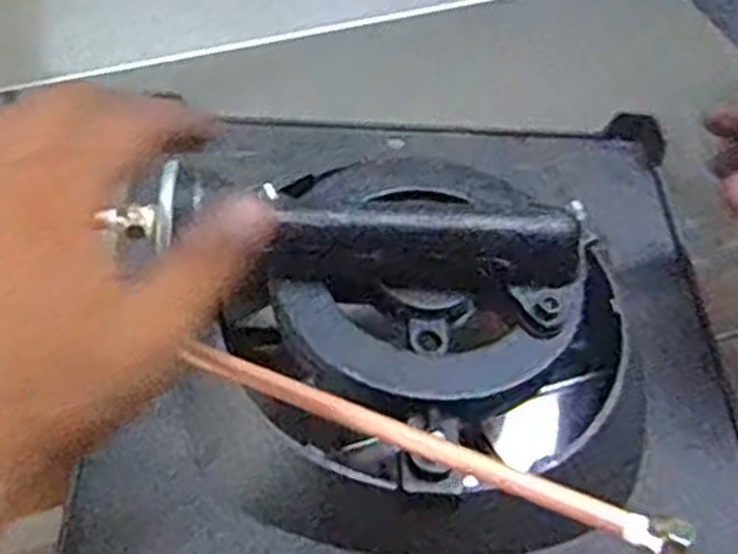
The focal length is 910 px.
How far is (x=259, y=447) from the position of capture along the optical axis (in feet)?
1.288

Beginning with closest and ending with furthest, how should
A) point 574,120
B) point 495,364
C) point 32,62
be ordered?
point 495,364, point 32,62, point 574,120

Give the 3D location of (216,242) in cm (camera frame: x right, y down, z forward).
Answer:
(-4.7, -1.0, 27.2)

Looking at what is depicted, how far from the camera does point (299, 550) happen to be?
0.373 metres

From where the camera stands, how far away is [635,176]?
52.3cm

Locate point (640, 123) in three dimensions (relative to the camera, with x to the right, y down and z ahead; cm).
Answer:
(15.3, -8.8, 53.5)

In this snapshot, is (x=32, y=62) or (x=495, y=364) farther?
(x=32, y=62)

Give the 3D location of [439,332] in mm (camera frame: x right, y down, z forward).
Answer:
(29, 24, 389)

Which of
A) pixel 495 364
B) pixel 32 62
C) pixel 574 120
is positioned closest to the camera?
pixel 495 364

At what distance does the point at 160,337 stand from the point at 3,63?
382mm

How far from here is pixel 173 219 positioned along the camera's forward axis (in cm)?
35.5

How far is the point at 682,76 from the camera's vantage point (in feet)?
1.979

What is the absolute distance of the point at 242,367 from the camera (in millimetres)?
315

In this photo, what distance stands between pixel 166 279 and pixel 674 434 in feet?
0.858

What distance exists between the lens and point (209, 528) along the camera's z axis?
1.222 ft

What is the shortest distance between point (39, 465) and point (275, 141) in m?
0.301

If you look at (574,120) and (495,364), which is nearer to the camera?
(495,364)

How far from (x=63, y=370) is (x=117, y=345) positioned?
0.056ft

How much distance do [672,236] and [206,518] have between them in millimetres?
284

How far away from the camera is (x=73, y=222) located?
0.241 m

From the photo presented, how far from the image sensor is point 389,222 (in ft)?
1.221

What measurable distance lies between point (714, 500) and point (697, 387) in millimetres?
54
